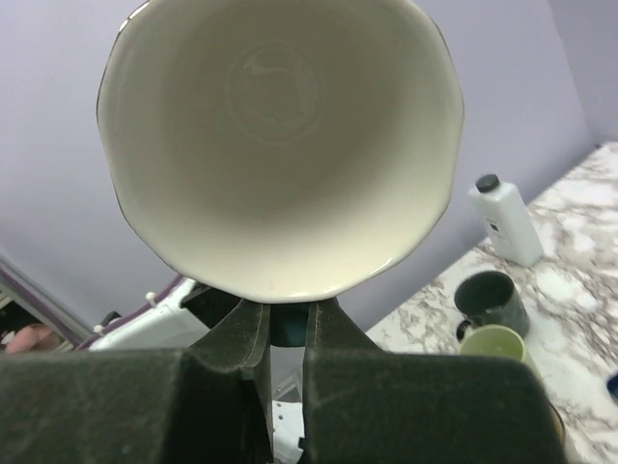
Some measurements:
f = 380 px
pixel (562, 410) distance to camera (millimetres) = 475
pixel (304, 317) distance to camera (millimetres) = 101
pixel (482, 312) distance to camera (millimetres) = 547
pixel (423, 138) distance to camera (millimetres) = 99
pixel (209, 159) distance to camera (millimetres) = 109
pixel (442, 89) distance to camera (millimetres) = 89
